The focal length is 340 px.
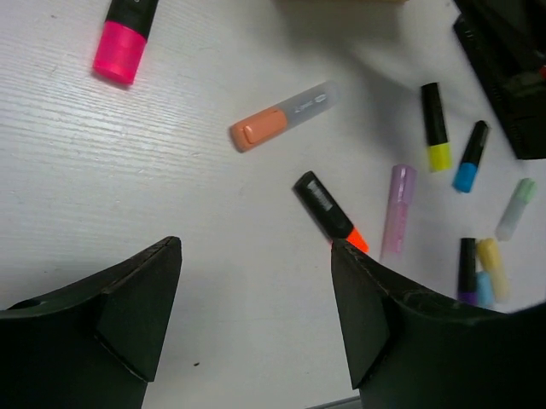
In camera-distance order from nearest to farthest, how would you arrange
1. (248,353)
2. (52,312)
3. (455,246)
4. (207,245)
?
(52,312) < (207,245) < (248,353) < (455,246)

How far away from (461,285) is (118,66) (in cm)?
47.7

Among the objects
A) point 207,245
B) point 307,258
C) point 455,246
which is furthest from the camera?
point 455,246

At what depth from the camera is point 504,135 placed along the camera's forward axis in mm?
508

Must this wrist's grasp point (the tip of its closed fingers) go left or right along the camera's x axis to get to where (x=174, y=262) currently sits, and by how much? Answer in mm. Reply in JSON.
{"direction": "left", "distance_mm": 33}

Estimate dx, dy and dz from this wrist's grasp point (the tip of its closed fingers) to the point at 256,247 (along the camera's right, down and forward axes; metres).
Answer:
(-0.004, 0.018, 0.143)

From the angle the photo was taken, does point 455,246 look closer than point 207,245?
No

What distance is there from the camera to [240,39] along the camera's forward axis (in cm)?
27.6

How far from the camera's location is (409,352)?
0.216ft

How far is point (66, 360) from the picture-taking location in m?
0.07

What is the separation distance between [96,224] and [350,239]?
0.733 feet

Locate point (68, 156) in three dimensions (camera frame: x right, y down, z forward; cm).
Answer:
(-13.0, -3.4, 21.8)

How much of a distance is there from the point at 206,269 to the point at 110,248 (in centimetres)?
7.5

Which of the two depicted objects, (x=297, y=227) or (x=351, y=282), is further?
(x=297, y=227)

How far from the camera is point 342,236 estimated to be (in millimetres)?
325

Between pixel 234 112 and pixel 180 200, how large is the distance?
0.09 metres

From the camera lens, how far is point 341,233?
1.060 ft

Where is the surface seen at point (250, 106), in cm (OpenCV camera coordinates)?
(-1.4, -8.6, 28.3)

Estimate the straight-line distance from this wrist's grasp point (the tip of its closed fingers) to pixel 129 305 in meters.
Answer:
0.06

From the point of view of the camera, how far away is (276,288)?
30.6cm

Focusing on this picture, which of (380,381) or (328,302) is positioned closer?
(380,381)

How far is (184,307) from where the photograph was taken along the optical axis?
0.861 ft

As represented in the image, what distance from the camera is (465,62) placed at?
44.6 cm

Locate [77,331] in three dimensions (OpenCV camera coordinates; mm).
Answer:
(-40, 26, 71)

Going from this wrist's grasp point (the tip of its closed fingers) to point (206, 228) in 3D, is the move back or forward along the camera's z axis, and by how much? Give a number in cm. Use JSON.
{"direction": "forward", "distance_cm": 11.9}

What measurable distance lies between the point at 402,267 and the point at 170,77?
323 millimetres

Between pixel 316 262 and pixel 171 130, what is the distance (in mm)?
181
